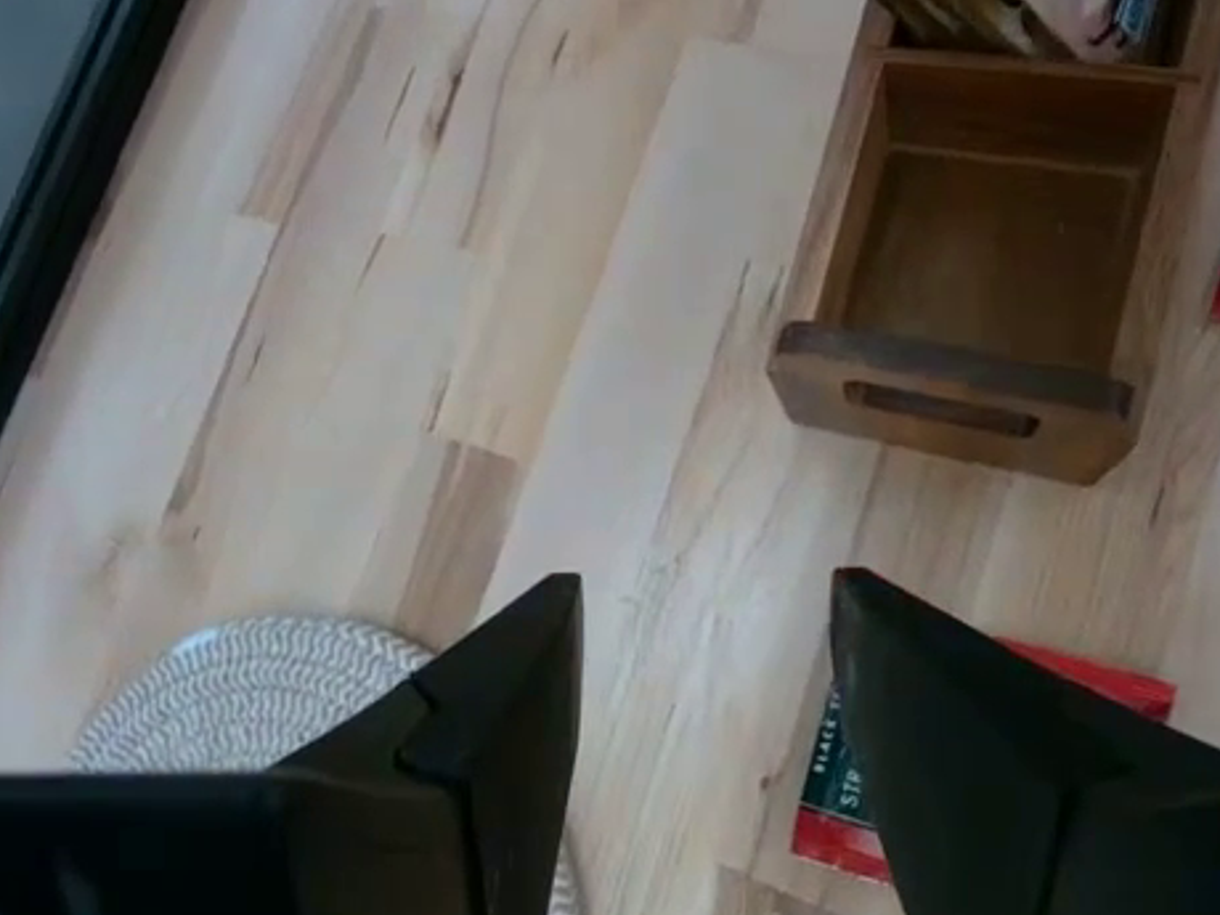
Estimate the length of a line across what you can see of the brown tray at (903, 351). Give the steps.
Physical size ~ 7.7 cm
Opposite edges: (826, 157), (1177, 238)
Apparent size = sqrt((1177 - 826)**2 + (238 - 157)**2) = 360 px
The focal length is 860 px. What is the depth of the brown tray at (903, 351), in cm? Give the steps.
Depth = focal length * physical size / apparent size = 860 * 7.7 / 360 = 18.4 cm
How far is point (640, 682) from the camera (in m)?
0.240
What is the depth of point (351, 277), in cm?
30.1
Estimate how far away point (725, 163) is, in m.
0.266
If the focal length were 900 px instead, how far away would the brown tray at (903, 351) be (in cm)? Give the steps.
Depth = focal length * physical size / apparent size = 900 * 7.7 / 360 = 19.2 cm
